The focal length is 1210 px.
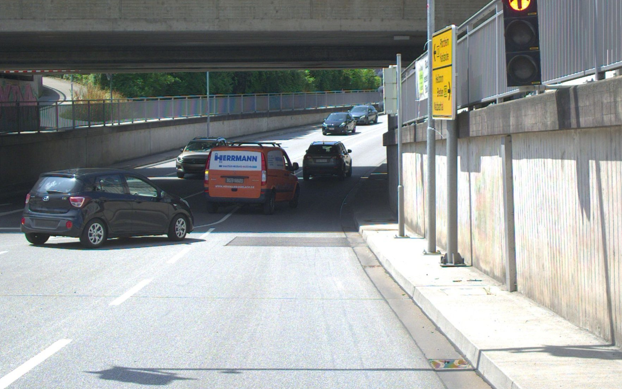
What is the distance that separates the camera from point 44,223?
22151 millimetres

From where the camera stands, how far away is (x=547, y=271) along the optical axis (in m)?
12.5

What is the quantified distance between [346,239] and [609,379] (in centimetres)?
1707

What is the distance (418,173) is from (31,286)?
12105 millimetres

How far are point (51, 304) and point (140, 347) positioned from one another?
3.58m

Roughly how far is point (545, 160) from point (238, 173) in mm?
21066

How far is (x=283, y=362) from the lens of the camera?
9.85 m

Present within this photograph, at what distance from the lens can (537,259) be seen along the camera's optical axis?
1284 cm

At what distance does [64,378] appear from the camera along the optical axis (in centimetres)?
892

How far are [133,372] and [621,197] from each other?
3978mm

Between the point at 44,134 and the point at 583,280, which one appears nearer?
the point at 583,280

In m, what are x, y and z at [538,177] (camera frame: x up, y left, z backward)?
(0.17, -2.38, -12.64)

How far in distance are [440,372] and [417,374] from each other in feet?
1.06

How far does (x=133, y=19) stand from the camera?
102 ft

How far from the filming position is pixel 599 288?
33.5 ft

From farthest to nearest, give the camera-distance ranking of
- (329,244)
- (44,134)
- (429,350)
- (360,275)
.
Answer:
(44,134) → (329,244) → (360,275) → (429,350)

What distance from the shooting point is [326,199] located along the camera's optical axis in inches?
1568

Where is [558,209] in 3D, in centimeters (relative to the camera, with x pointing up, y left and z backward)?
(-14, -239, -1166)

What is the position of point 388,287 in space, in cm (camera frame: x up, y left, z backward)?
(-124, -105, -1626)

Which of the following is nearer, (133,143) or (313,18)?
(313,18)

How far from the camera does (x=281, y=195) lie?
110 ft

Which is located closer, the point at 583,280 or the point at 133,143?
the point at 583,280

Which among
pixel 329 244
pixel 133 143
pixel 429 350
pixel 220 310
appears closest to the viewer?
pixel 429 350
